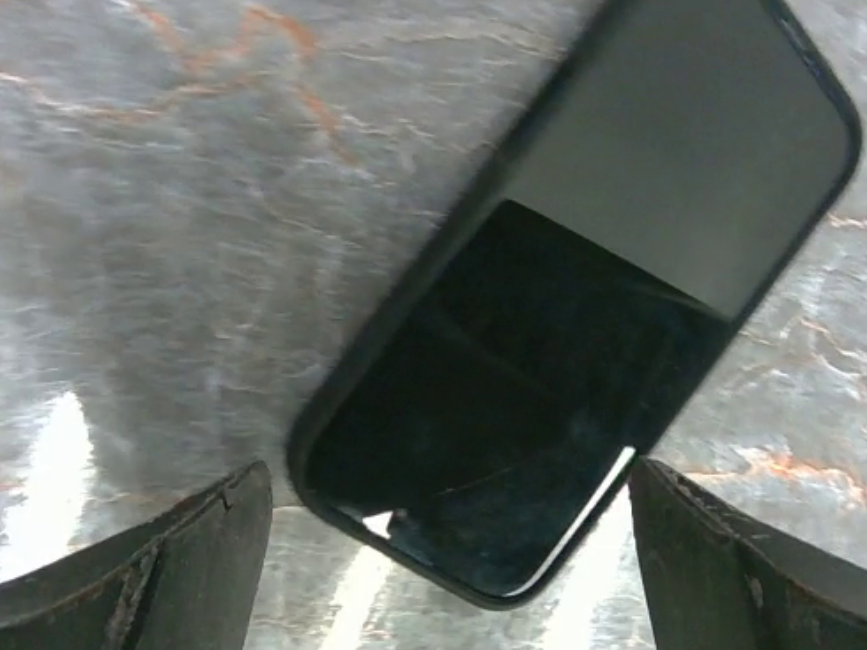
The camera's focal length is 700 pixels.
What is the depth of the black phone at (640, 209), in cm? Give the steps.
Physical size ≈ 15.6 cm
Endpoints: (386, 552), (788, 10)
Size in pixels = √((788 − 386)² + (552 − 10)²) = 675 px
Depth = focal length × physical size / size in pixels = 700 × 15.6 / 675 = 16.2 cm
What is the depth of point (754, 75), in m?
0.158
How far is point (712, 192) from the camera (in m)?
0.164
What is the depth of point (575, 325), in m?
0.163
